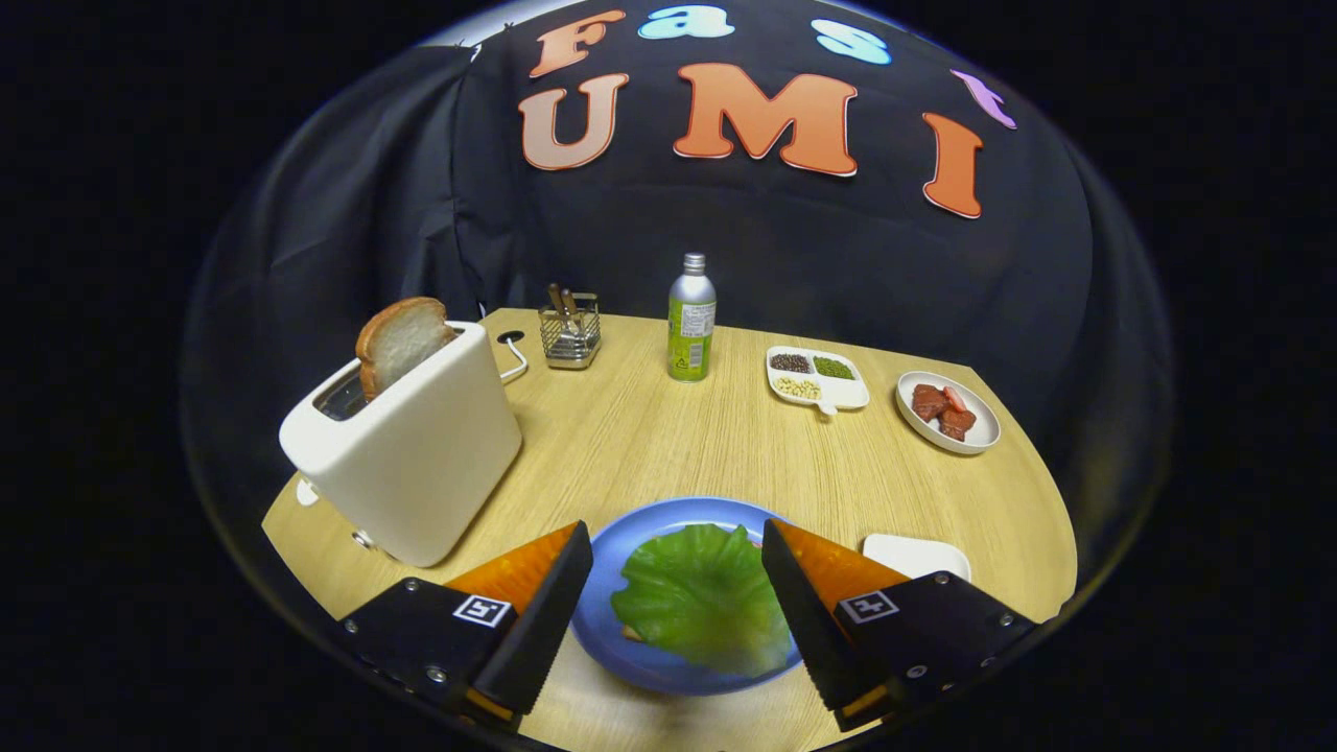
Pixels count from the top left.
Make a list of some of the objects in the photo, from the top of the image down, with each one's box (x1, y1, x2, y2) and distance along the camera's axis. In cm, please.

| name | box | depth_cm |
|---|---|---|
| green bottle | [668, 253, 717, 382] | 43.4 |
| metal wire basket | [538, 292, 602, 369] | 51.1 |
| bread slice | [356, 297, 456, 401] | 19.9 |
| white divided dish | [765, 346, 870, 415] | 47.1 |
| red meat piece | [912, 384, 948, 422] | 43.7 |
| red meat piece | [939, 408, 977, 441] | 39.9 |
| green lettuce leaf | [611, 524, 790, 677] | 20.1 |
| white divided dish | [862, 534, 971, 582] | 23.5 |

